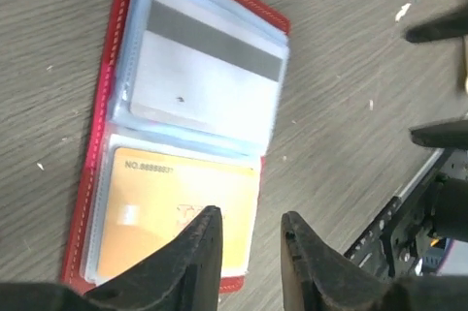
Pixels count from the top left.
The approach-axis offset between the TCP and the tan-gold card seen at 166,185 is 3.2cm.
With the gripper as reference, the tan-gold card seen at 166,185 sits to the left.
